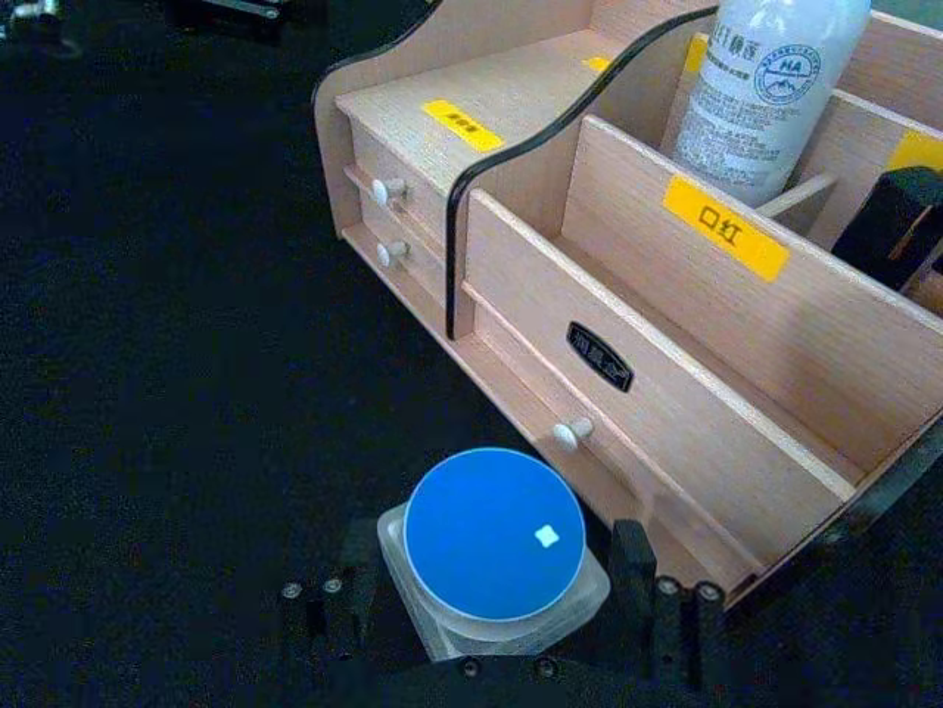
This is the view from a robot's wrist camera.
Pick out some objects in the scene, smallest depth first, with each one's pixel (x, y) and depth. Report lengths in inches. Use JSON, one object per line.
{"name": "wooden desktop organizer", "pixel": [700, 366], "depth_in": 6.6}
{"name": "white bottle", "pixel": [769, 70], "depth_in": 7.1}

